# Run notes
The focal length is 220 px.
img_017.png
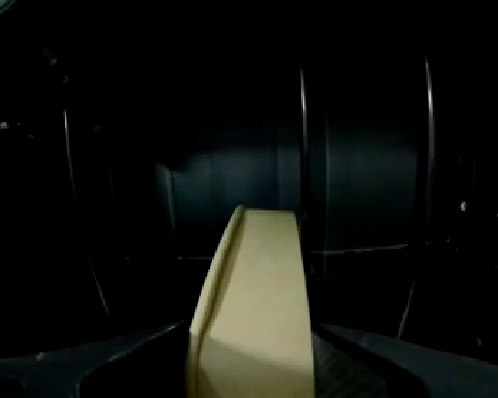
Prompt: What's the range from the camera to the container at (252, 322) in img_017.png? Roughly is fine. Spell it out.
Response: eighty-seven millimetres

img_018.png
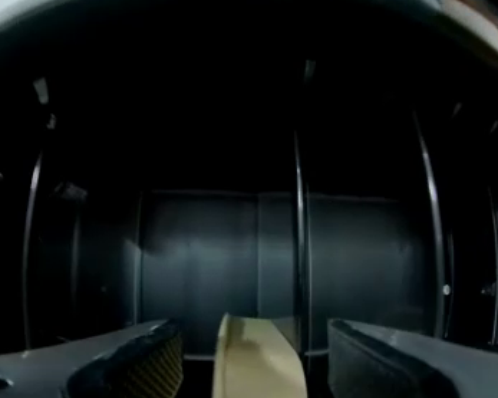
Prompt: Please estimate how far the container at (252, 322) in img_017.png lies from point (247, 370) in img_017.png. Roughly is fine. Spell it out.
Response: twenty-one millimetres

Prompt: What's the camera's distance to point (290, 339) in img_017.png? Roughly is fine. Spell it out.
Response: eighty millimetres

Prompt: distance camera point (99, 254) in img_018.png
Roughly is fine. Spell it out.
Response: three hundred thirty-two millimetres

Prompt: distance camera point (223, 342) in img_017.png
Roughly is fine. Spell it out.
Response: seventy-eight millimetres

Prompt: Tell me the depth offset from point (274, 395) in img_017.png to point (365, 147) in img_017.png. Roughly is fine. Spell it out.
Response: two hundred forty-six millimetres

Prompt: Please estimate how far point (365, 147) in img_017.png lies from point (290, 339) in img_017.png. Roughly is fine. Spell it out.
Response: three hundred fourteen millimetres

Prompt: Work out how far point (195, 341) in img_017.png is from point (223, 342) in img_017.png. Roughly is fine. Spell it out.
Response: twelve millimetres

